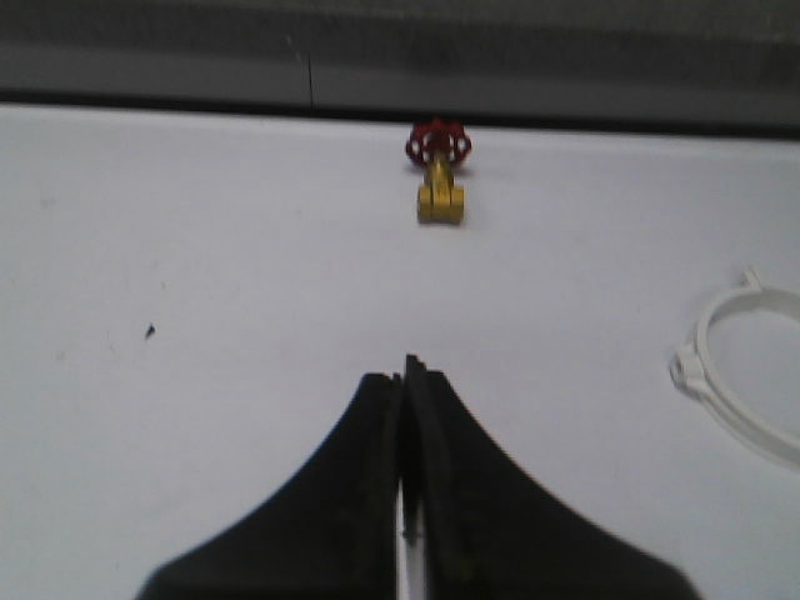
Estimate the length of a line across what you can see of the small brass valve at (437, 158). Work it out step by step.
Actual size: about 7.9 cm
Edge pixels: (433, 221), (440, 120)
Size in the image = sqrt((440 - 433)^2 + (221 - 120)^2) = 101 px
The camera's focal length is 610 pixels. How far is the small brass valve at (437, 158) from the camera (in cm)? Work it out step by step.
Depth = focal length * actual size / size in the image = 610 * 7.9 / 101 = 47.7 cm
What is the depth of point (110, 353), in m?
0.37
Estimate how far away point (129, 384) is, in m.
0.36
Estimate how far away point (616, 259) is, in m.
0.45
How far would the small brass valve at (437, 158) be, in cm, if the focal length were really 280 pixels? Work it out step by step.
Depth = focal length * actual size / size in the image = 280 * 7.9 / 101 = 21.9 cm
